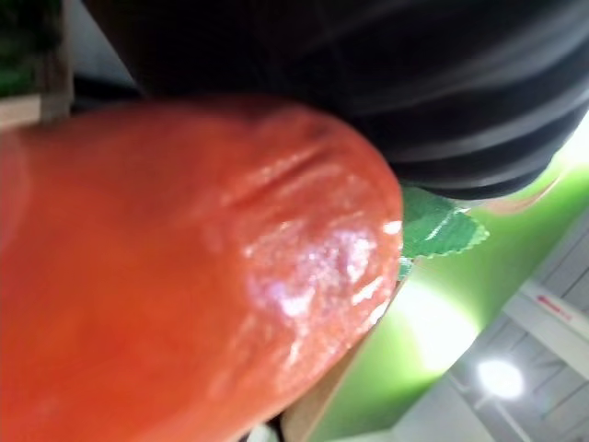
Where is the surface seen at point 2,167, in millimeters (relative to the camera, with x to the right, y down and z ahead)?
(-81, -17, 74)

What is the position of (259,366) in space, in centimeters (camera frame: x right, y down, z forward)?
(-1.4, 4.5, 9.2)

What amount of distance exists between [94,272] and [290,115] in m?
0.081

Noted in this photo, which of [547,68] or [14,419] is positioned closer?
[14,419]

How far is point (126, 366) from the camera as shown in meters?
0.070

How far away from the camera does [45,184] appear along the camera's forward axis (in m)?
0.075

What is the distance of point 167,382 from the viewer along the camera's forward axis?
7.5cm

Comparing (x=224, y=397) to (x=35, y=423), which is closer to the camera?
(x=35, y=423)

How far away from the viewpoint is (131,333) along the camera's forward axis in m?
0.071

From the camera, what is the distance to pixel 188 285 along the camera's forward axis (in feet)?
0.259

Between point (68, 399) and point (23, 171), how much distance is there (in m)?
0.060

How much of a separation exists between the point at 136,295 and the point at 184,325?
0.049 ft

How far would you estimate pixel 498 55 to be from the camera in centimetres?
8.3

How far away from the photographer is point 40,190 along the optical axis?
0.243 ft

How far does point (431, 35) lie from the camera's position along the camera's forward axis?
0.086m

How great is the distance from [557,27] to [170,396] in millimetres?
149

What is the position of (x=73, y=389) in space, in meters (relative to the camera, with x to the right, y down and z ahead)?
(-0.054, 0.038, 0.066)

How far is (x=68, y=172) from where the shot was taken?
0.256 ft

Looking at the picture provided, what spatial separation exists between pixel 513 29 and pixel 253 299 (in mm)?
109

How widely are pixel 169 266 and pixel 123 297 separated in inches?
0.51
